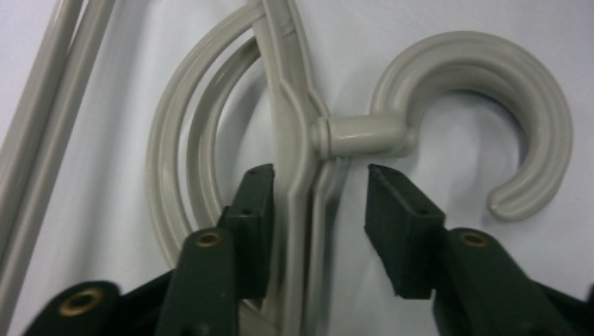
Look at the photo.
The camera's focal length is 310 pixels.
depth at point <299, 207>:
78 mm
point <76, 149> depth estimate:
138 mm
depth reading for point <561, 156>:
106 mm
